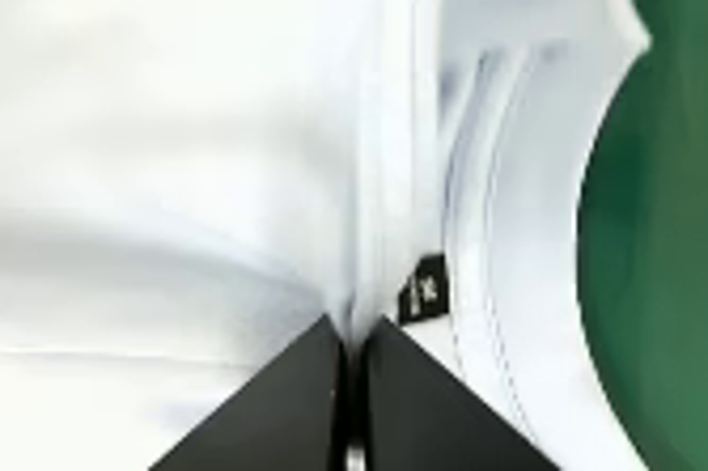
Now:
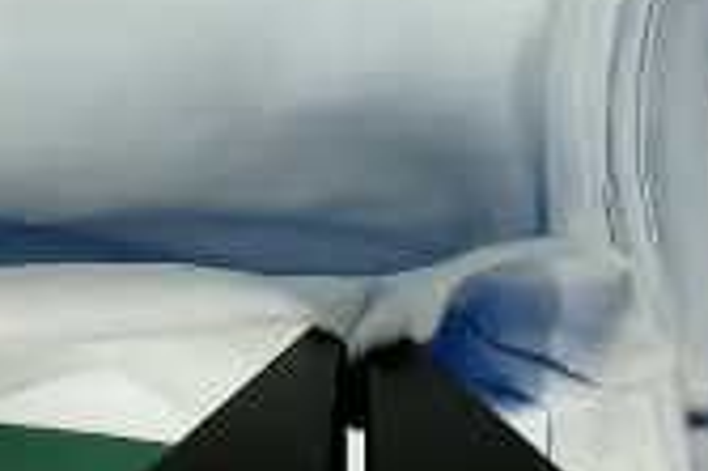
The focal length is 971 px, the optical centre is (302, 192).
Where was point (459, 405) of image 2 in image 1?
on the gripper
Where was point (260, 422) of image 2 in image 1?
on the gripper
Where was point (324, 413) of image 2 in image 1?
on the gripper
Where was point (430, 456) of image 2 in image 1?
on the gripper
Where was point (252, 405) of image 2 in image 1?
on the gripper
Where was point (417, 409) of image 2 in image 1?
on the gripper
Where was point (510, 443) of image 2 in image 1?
on the gripper
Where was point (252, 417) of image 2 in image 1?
on the gripper
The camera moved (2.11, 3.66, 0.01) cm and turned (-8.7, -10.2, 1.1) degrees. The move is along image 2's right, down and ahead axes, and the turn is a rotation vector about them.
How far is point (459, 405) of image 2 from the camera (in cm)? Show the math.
Match in image 1: it moves with the camera, so can't triangulate
Depth ≈ 12.5 cm
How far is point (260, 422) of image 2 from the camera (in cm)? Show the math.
Match in image 1: it moves with the camera, so can't triangulate
Depth ≈ 12.2 cm
